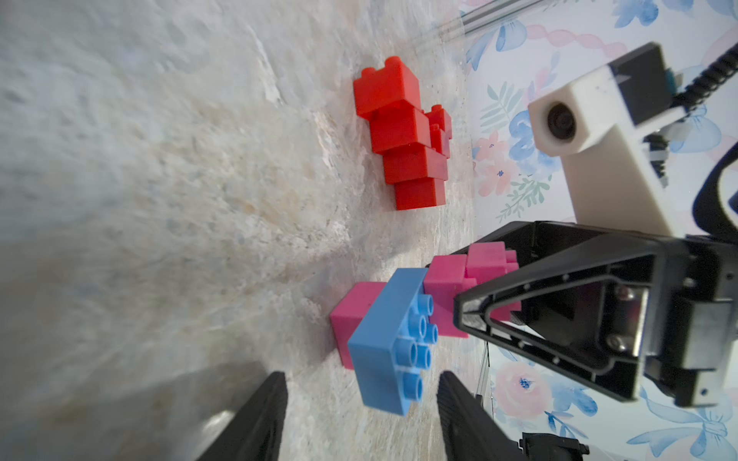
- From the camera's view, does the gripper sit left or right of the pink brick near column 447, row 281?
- Left
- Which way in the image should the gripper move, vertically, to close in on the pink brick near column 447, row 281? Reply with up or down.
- Up
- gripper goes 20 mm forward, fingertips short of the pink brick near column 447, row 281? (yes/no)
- Yes
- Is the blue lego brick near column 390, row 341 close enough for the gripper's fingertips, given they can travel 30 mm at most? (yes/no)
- Yes
